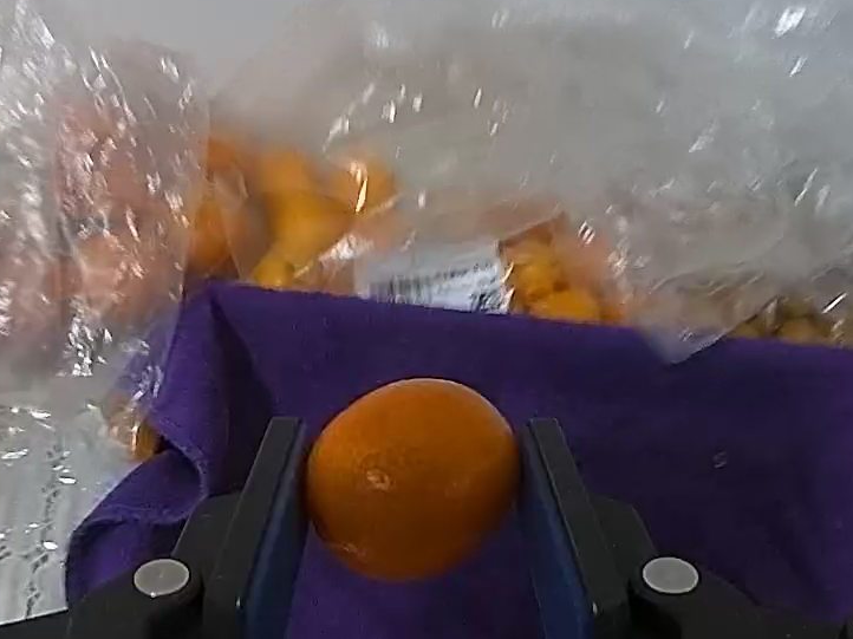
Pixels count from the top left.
### Estimate the small oval orange fruit at pixel (414, 470)'s real width, not how big it looks in the image.
That'd be about 3.3 centimetres.

